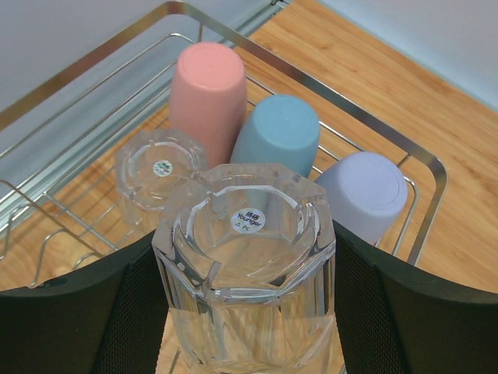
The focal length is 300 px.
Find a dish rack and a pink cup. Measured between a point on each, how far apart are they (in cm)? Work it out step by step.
Dish rack: at (61, 222), depth ≈ 29.6 cm
Pink cup: at (208, 99), depth ≈ 22.8 cm
Offset in the image plane ≈ 18.5 cm
Depth offset = 29.6 − 22.8 = 6.8 cm
Total distance = √(offset in the image plane² + depth offset²) = √(18.5² + 6.8²) = 19.7 cm
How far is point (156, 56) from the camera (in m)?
0.401
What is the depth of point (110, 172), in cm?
32.8
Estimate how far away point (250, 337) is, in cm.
10.9
